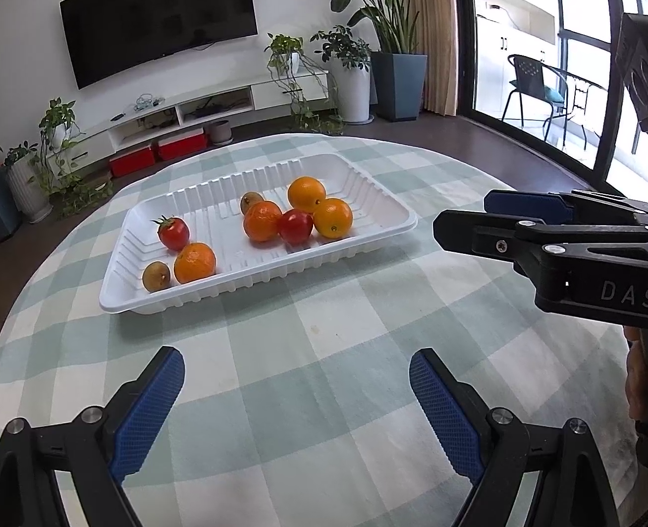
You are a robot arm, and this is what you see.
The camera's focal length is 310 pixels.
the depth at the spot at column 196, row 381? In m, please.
approx. 0.181 m
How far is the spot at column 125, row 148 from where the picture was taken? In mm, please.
approx. 1849 mm
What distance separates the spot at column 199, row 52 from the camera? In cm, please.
approx. 180.2 cm
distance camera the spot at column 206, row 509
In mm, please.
approx. 117 mm
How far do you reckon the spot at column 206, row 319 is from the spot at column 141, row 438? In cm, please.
approx. 16.3 cm
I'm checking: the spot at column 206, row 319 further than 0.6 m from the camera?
nope
